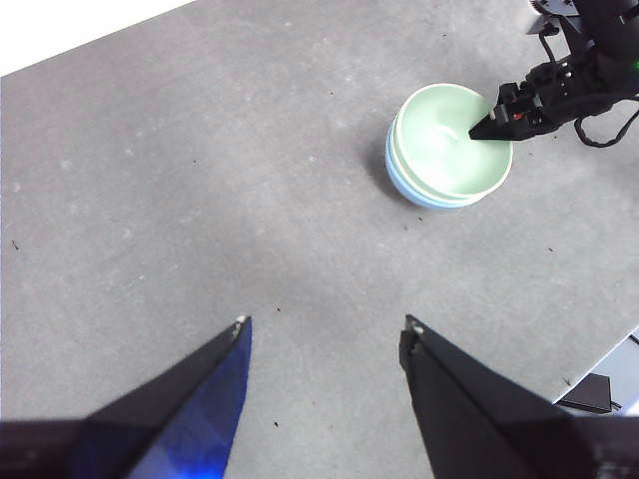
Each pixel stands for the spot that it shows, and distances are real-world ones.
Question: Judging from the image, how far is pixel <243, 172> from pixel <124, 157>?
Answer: 0.161 m

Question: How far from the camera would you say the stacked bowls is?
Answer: 0.565 m

